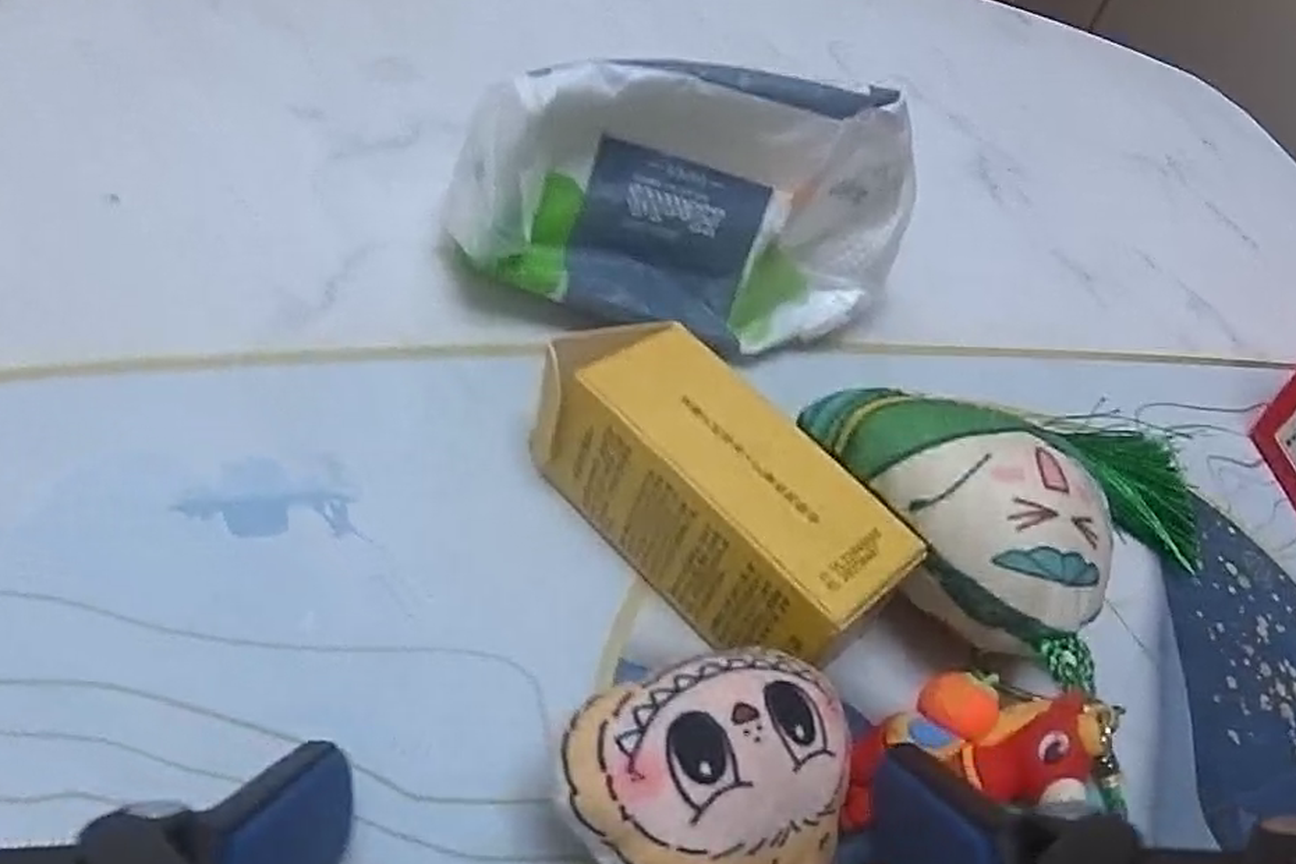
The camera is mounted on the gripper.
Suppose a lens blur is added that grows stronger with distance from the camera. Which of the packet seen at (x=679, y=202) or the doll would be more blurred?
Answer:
the packet
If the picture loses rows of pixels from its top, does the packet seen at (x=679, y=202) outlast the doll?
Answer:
no
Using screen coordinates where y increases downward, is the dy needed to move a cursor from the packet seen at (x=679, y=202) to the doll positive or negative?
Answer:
positive
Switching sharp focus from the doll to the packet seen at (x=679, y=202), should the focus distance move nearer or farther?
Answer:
farther
